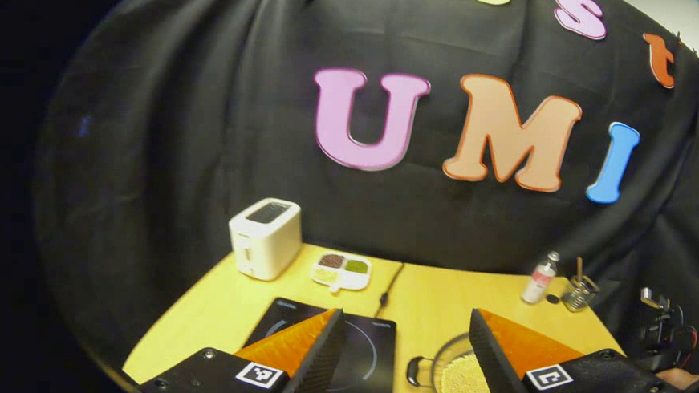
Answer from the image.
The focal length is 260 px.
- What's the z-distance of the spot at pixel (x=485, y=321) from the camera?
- Depth: 11.3cm.
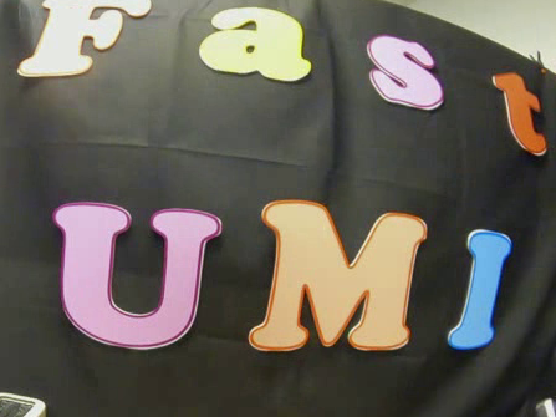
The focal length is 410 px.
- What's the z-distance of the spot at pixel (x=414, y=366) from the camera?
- Depth: 78.2cm.
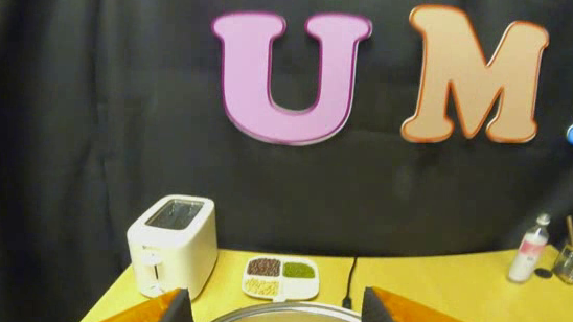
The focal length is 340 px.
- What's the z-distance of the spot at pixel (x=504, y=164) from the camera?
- Depth: 66.1cm.
